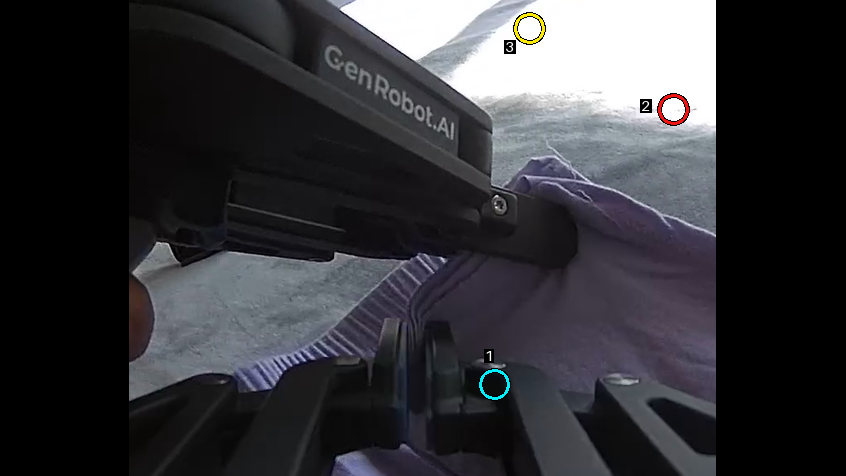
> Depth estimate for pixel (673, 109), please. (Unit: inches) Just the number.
12.2
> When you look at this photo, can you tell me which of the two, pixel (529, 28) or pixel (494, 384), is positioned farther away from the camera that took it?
pixel (529, 28)
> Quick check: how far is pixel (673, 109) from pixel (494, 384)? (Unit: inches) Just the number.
10.3
